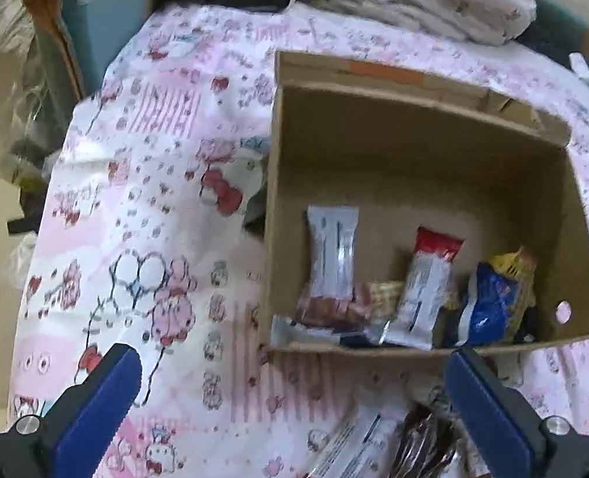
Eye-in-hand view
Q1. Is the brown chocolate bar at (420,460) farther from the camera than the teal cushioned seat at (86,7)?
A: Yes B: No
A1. B

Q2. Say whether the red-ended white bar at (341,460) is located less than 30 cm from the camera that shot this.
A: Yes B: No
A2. A

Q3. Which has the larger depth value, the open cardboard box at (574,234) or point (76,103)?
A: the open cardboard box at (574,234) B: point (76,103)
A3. B

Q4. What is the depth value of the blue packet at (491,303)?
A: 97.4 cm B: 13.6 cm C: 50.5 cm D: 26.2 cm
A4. D

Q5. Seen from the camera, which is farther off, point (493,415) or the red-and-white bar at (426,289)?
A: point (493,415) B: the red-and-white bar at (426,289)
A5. B

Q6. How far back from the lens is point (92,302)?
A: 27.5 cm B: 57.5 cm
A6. A

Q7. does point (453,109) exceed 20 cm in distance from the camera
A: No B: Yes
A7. B

